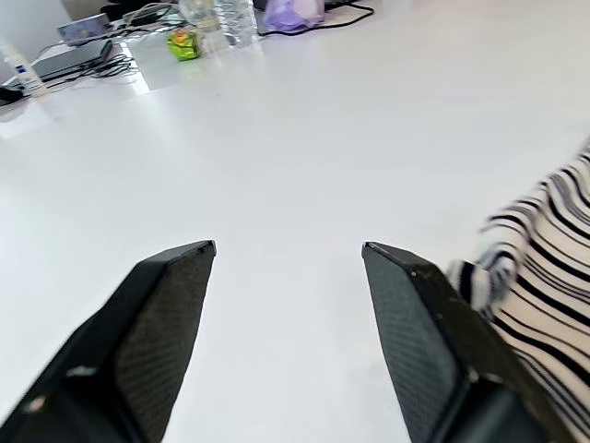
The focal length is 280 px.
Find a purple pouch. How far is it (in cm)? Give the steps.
Position in the image: (283, 14)
Endpoints: (264, 15), (323, 15)
Span in pixels = 323 − 264 = 59 px
Physical span ≈ 11.4 cm
Depth = focal length × physical span ÷ span in pixels = 280 × 11.4 ÷ 59 = 54.1 cm
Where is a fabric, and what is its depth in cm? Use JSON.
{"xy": [527, 281], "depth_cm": 13.0}
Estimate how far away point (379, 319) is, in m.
0.088
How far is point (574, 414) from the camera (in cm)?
9.5
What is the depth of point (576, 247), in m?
0.136
